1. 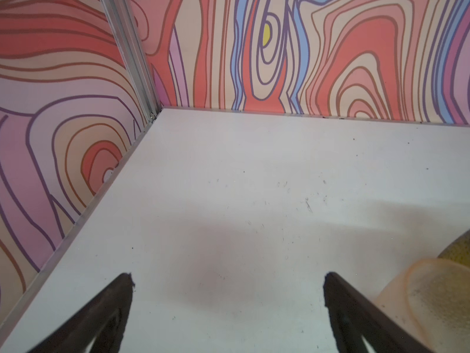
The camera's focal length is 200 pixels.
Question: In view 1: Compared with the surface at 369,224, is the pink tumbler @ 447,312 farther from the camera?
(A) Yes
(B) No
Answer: (B)

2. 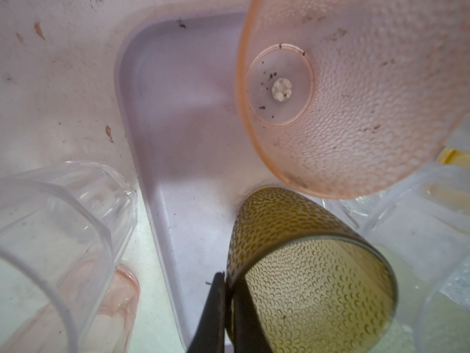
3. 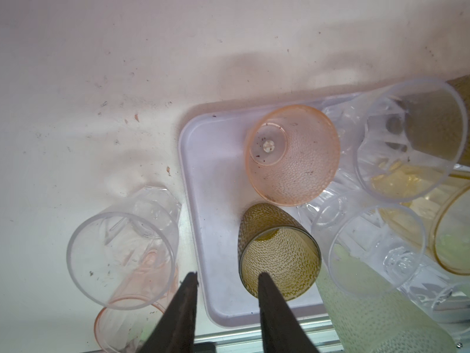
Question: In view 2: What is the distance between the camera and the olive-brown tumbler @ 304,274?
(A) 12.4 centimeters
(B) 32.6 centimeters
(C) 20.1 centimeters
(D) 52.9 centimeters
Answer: (A)

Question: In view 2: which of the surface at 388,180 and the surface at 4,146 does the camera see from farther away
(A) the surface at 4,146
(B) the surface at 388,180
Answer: (A)

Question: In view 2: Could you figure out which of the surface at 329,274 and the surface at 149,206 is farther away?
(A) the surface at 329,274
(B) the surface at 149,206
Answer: (B)

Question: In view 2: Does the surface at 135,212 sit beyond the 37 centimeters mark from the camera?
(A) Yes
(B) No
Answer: (B)

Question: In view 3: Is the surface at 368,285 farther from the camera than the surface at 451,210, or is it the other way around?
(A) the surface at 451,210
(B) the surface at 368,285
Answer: (B)

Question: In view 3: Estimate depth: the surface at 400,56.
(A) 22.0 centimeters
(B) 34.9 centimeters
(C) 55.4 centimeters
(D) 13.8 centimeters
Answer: (A)

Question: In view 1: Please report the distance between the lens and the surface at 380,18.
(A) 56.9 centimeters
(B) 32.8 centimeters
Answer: (B)

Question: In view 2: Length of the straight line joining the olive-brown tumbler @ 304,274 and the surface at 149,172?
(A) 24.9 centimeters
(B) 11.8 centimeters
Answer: (B)

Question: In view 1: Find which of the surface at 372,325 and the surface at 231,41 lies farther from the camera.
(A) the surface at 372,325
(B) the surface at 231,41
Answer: (B)

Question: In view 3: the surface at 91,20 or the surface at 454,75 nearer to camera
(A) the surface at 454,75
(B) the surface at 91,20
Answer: (B)

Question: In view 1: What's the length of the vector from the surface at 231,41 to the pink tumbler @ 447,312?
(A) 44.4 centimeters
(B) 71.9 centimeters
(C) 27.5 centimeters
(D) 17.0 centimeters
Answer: (A)

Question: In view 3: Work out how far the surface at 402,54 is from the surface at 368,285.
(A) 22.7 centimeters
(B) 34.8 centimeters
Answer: (A)

